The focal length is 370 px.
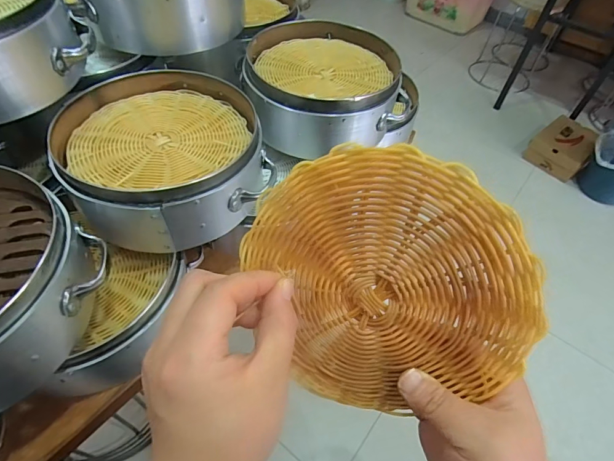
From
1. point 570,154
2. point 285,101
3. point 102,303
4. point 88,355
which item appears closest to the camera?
point 88,355

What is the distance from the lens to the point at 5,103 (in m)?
0.365

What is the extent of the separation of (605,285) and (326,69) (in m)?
1.555

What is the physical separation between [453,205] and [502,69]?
94.69 inches

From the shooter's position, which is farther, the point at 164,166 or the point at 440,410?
the point at 164,166

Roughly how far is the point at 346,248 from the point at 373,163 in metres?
0.051

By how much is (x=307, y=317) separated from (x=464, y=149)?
1919mm

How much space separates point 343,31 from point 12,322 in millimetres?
497

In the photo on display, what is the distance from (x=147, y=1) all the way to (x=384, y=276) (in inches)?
16.70

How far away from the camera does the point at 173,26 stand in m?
0.455

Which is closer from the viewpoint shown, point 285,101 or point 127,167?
point 127,167

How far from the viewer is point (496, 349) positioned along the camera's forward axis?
0.676 ft

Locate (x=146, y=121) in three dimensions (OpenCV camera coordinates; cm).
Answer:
(-17.3, -11.7, 40.2)

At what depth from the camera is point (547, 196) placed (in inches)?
64.35

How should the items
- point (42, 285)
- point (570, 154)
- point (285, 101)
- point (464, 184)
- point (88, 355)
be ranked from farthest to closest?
point (570, 154)
point (285, 101)
point (88, 355)
point (42, 285)
point (464, 184)

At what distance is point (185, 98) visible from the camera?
42.9 centimetres

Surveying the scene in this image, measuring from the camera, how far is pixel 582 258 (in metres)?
1.526

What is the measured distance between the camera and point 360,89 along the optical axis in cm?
45.7

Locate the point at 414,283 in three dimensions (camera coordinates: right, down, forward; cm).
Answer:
(6.0, 3.0, 20.9)

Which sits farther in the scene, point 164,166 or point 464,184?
point 164,166

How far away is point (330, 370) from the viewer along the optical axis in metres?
0.245

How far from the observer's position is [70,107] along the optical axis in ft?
1.244

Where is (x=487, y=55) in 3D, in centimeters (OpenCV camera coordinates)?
(112.8, -109.5, 234.0)
